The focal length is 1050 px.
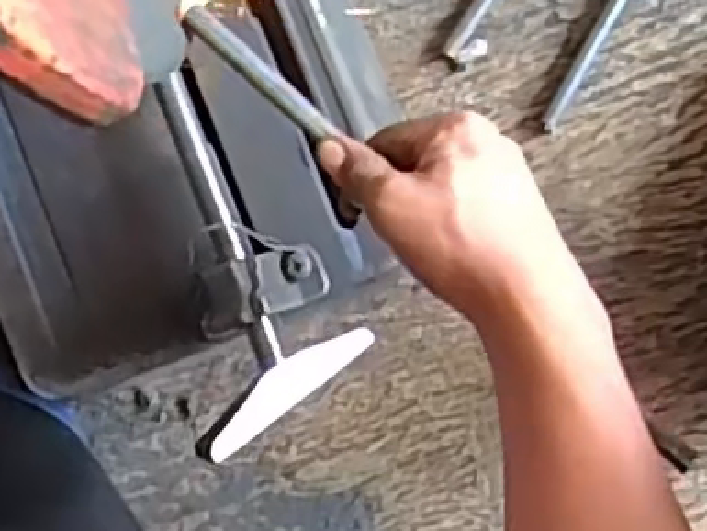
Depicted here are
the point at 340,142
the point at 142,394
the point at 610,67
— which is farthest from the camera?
the point at 142,394

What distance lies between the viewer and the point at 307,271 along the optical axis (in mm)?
604

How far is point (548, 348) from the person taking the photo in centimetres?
36.6

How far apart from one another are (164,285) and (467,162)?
27.8cm

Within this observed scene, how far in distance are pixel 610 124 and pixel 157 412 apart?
347mm

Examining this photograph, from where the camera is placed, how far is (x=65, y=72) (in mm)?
321

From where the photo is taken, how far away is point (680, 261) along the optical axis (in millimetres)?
629

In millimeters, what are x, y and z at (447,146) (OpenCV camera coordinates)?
(38, -49, 424)

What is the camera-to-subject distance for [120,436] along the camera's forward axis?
2.350 feet

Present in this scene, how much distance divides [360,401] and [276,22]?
0.243 metres

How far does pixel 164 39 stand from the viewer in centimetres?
47.6

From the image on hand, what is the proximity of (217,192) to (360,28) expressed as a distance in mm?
144

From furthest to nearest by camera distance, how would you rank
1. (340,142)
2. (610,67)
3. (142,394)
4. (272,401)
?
(142,394) > (610,67) > (272,401) > (340,142)

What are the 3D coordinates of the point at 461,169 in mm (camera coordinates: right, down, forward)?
(43, -38, 414)

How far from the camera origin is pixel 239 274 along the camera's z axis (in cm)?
56.3

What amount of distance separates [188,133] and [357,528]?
0.276 metres

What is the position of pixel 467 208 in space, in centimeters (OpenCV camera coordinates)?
(4.4, -2.2, 40.2)

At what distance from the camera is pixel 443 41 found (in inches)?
25.74

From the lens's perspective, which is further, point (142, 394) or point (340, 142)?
point (142, 394)

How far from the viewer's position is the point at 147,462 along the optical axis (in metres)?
0.712

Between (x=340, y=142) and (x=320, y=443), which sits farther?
(x=320, y=443)

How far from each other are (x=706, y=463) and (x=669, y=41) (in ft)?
0.857
